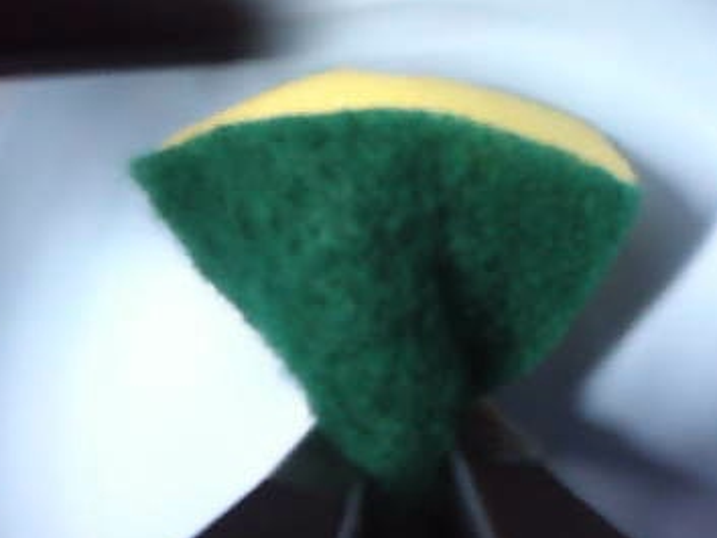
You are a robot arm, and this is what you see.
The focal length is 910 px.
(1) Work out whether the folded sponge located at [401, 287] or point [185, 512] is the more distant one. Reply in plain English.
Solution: Looks like the folded sponge located at [401, 287].
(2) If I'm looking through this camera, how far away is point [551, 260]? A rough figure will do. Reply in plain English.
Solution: 17cm or so.
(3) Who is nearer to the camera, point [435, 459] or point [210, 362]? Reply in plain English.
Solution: It looks like point [435, 459] is nearer.
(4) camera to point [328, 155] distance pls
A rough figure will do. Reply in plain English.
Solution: About 16cm from the camera.
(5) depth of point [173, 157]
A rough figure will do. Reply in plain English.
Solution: 18cm, roughly.
